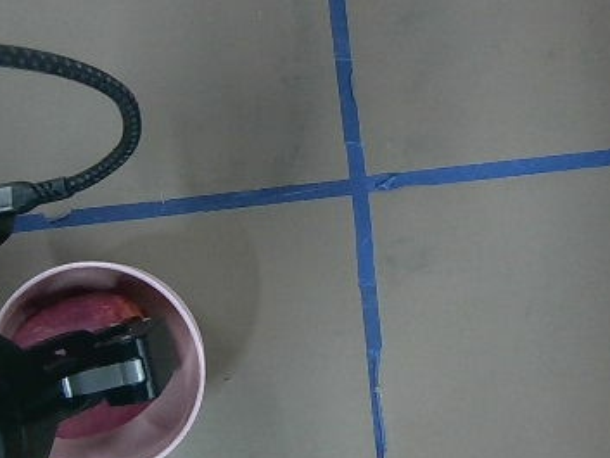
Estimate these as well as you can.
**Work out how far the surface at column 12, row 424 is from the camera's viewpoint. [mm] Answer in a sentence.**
Relative to the camera, the surface at column 12, row 424 sits at a depth of 269 mm.

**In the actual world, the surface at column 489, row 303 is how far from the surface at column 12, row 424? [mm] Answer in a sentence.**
In the real scene, the surface at column 489, row 303 and the surface at column 12, row 424 are separated by 301 mm, point to point.

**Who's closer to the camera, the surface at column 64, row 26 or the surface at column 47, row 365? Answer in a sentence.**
When the surface at column 64, row 26 and the surface at column 47, row 365 are compared by distance to the camera, the closer is the surface at column 47, row 365.

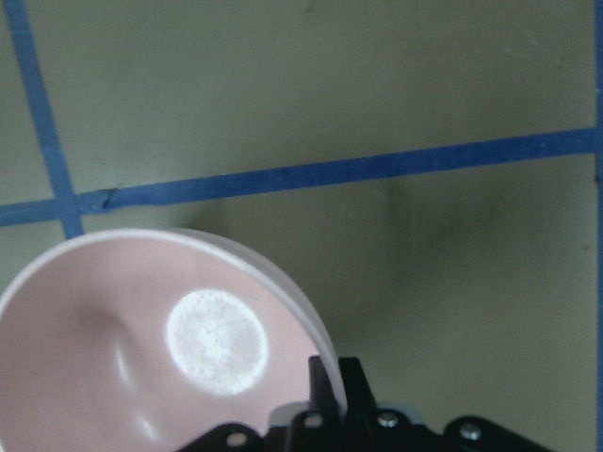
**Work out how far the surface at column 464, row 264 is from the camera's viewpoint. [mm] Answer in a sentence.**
Relative to the camera, the surface at column 464, row 264 sits at a depth of 190 mm.

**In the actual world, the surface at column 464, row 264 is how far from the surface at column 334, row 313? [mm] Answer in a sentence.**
In the real scene, the surface at column 464, row 264 and the surface at column 334, row 313 are separated by 61 mm, point to point.

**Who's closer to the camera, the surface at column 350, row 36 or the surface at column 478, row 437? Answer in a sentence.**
When the surface at column 350, row 36 and the surface at column 478, row 437 are compared by distance to the camera, the closer is the surface at column 478, row 437.

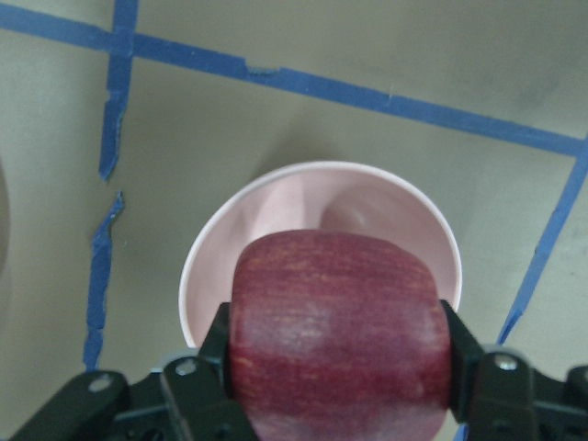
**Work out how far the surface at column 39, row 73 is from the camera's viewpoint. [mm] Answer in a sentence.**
Relative to the camera, the surface at column 39, row 73 sits at a depth of 188 mm.

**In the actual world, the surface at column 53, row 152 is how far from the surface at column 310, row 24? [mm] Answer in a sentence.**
In the real scene, the surface at column 53, row 152 and the surface at column 310, row 24 are separated by 133 mm, point to point.

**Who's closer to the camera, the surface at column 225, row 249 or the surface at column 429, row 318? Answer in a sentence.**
When the surface at column 225, row 249 and the surface at column 429, row 318 are compared by distance to the camera, the closer is the surface at column 429, row 318.

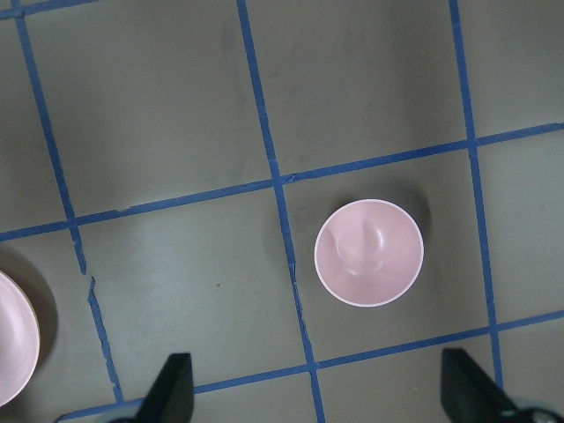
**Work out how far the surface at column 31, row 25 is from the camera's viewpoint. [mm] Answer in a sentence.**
Relative to the camera, the surface at column 31, row 25 sits at a depth of 438 mm.

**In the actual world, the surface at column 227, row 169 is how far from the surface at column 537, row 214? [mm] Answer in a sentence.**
In the real scene, the surface at column 227, row 169 and the surface at column 537, row 214 are separated by 378 mm, point to point.

